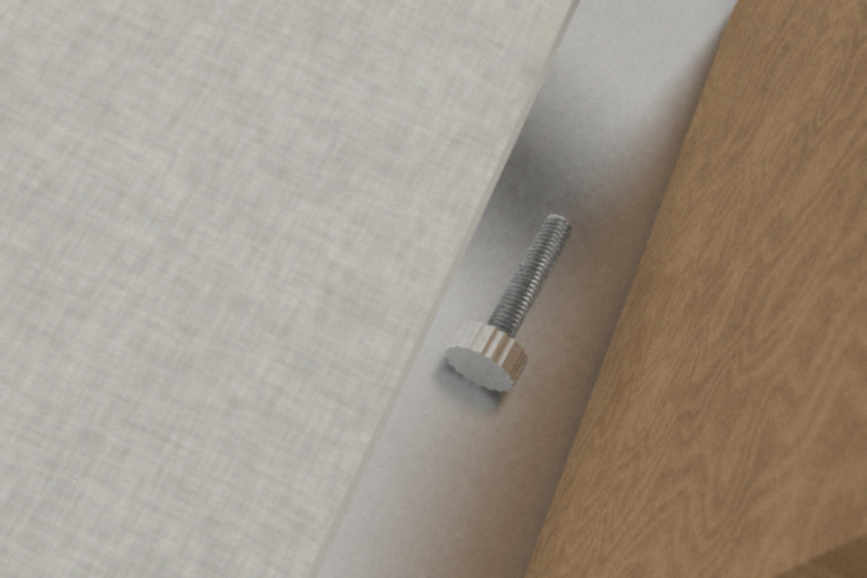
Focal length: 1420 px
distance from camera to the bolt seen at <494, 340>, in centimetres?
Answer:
34 cm
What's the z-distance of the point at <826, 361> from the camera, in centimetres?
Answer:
18 cm
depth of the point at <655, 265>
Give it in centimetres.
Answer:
35 cm
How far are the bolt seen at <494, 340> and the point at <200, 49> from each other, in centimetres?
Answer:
86 cm
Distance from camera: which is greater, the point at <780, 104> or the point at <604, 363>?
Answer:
the point at <604, 363>
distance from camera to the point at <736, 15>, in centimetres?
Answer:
40 cm
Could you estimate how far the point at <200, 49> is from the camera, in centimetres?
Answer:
115 cm
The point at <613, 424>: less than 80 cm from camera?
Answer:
yes
